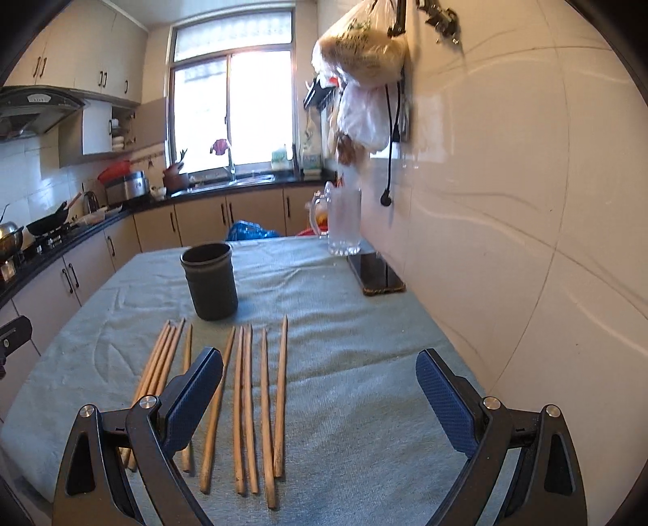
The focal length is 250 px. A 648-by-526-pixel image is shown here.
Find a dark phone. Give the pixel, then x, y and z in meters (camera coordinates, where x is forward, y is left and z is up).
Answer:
[375,273], at (0.475, -0.108, 0.011)

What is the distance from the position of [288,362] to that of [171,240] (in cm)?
158.6

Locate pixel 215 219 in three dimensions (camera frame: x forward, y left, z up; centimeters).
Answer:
(147.7, 66.8, 38.7)

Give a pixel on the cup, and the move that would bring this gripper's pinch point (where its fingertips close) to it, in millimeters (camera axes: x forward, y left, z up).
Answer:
(211, 281), offset (202, 155, 33)

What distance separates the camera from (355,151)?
1024 millimetres

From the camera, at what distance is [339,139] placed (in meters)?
1.006

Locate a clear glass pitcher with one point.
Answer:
(343, 221)

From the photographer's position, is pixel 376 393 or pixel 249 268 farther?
pixel 249 268

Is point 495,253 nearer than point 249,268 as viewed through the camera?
Yes

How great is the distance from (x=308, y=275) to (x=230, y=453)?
1.179 feet

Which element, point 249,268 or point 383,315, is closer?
point 383,315

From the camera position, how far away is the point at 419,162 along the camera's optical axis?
0.541 metres

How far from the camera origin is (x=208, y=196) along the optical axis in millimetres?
1406

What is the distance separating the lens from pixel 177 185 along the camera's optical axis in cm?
160.7

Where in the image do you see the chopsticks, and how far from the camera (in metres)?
(247, 405), 0.227 metres

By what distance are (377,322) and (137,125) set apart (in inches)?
96.08

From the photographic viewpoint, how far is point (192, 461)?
16.1 cm

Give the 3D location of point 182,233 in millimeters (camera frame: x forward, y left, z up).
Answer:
(1476, 916, 311)

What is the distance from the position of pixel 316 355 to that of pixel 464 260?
350 mm

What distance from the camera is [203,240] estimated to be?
1523mm

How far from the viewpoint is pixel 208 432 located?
19.3cm
